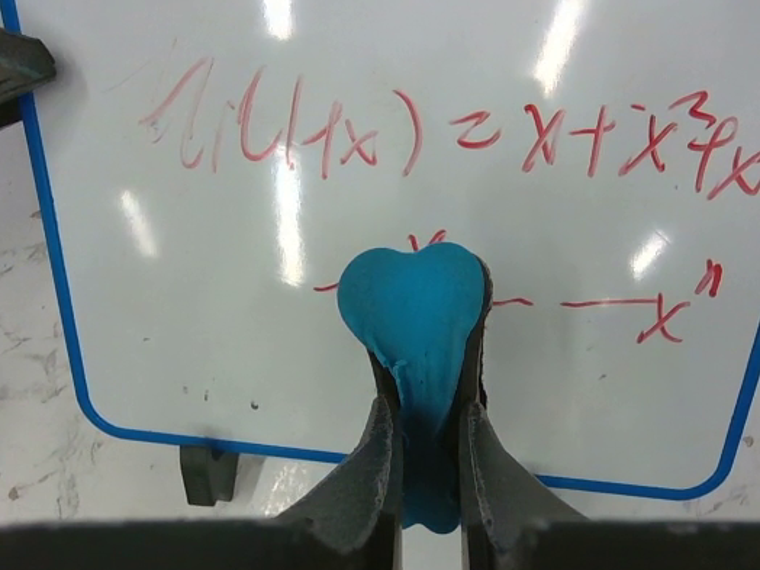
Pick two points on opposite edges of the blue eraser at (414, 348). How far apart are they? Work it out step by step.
Actual size: about 6.4 cm
Edge pixels: (414, 251), (414, 524)
Size in pixels = 524 - 251 = 273 px
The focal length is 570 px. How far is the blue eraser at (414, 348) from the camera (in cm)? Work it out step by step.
Depth = focal length * actual size / size in pixels = 570 * 6.4 / 273 = 13.4 cm
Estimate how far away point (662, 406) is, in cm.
25.8
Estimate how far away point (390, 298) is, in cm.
13.6
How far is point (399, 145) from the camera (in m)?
0.212
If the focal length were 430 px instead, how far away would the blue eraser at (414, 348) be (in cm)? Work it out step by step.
Depth = focal length * actual size / size in pixels = 430 * 6.4 / 273 = 10.1 cm
